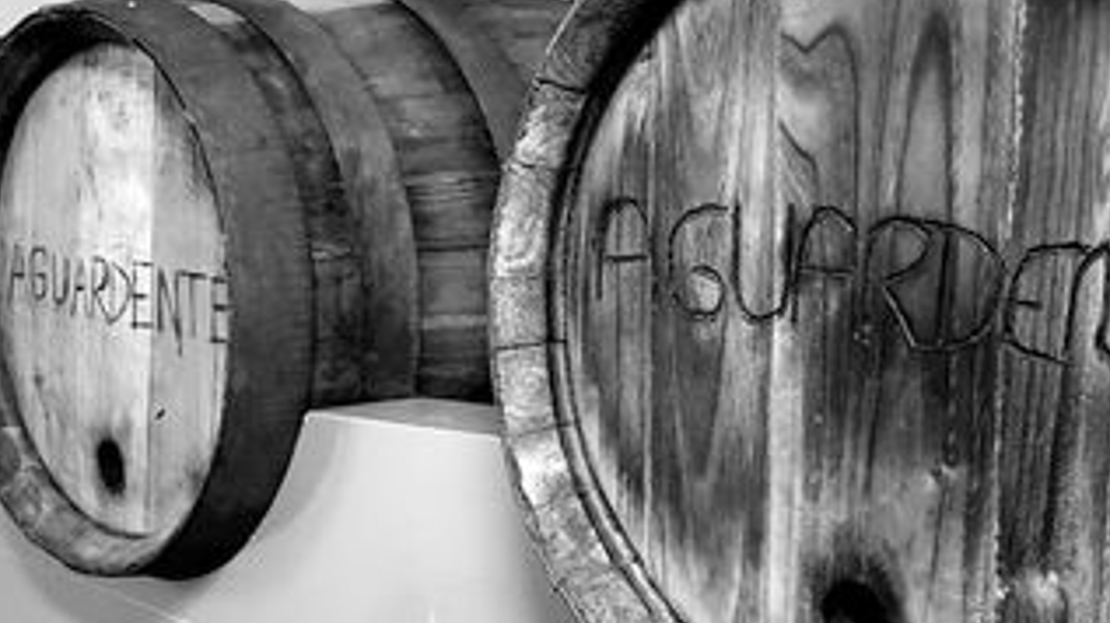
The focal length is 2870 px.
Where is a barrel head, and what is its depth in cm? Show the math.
Location: (113, 292)
Edges: (92, 50), (134, 533)
Size in the image = sqrt((134 - 92)**2 + (533 - 50)**2) = 485 px
Actual size ~ 51.0 cm
Depth = focal length * actual size / size in the image = 2870 * 51.0 / 485 = 301.8 cm
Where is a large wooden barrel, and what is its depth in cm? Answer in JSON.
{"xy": [222, 239], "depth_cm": 280.8}
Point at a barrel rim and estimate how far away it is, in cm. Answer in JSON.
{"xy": [246, 278], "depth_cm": 278.7}
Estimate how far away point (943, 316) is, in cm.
222.2
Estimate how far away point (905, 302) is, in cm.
224.3
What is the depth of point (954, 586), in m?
2.234
